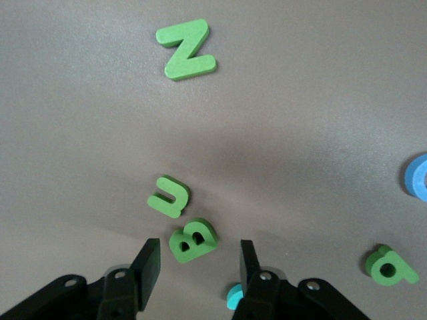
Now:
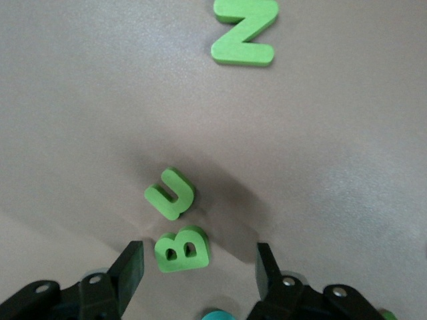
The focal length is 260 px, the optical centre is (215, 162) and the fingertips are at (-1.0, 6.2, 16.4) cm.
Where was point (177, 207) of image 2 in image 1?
[177, 205]
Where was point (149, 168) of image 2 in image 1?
[146, 181]
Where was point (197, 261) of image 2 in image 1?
[207, 246]
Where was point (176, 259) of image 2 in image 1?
[189, 249]
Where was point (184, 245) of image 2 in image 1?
[192, 235]
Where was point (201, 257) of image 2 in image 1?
[209, 242]
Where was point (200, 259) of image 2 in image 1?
[209, 244]
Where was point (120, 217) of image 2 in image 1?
[134, 227]
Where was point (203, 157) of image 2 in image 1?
[186, 159]
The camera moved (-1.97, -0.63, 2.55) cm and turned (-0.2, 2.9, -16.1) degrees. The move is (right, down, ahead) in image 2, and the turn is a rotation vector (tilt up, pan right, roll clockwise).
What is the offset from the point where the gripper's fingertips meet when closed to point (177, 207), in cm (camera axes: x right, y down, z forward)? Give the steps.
In image 1: (177, 205)
Lens distortion: small
Corrected for the turn = (177, 205) rotated by (0.2, -2.9, 16.1) degrees = (153, 190)
Shift in x = 153 - 177 = -24 px
Pixels from centre = 153 - 215 = -62 px
Depth = (focal length · move right - pixels from centre · move ahead) / shift = (260 · (-1.97) - (-62) · 2.55) / (-24) = (-512.2 - (-158.1)) / (-24) = -354.1 / (-24) = 14.8 cm
Right of the camera = (x - centre x) · depth / focal length = (177 - 215) · 14.8 / 260 = -2.2 cm
Down from the camera = (y - centre y) · depth / focal length = (207 - 162) · 14.8 / 260 = 2.6 cm
Offset = (right, down, depth) - fingertips = (-2.2, 2.6, 14.8) - (-1.0, 6.2, 16.4) = (-1.2, -3.6, -1.6) cm
Between the fingers? no
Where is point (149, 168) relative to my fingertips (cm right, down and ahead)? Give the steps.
In image 1: (146, 181)
Lens distortion: small
Corrected for the turn = (146, 181) rotated by (0.2, -2.9, 16.1) degrees = (129, 158)
Shift in x = 129 - 149 = -20 px
Pixels from centre = 129 - 215 = -86 px
Depth = (focal length · move right - pixels from centre · move ahead) / shift = (260 · (-1.97) - (-86) · 2.55) / (-20) = (-512.2 - (-219.3)) / (-20) = -292.9 / (-20) = 14.6 cm
Right of the camera = (x - centre x) · depth / focal length = (149 - 215) · 14.6 / 260 = -3.7 cm
Down from the camera = (y - centre y) · depth / focal length = (168 - 162) · 14.6 / 260 = 0.3 cm
Offset = (right, down, depth) - fingertips = (-3.7, 0.3, 14.6) - (-1.0, 6.2, 16.4) = (-2.7, -5.9, -1.8) cm
Between the fingers? no
